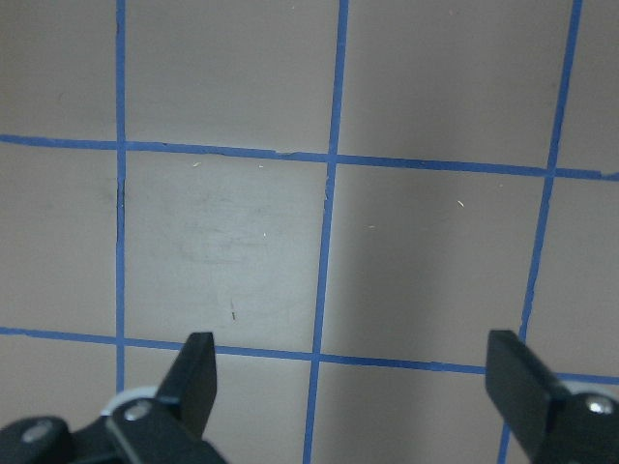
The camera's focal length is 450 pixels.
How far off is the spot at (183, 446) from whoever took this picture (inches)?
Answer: around 3.2 inches
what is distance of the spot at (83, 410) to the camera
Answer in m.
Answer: around 0.568 meters
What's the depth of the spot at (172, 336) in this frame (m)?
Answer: around 0.546 meters
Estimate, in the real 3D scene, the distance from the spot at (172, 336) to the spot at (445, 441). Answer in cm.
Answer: around 35.7 centimeters
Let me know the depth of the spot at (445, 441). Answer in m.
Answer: around 0.555 meters
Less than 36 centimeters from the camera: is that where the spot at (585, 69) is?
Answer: no
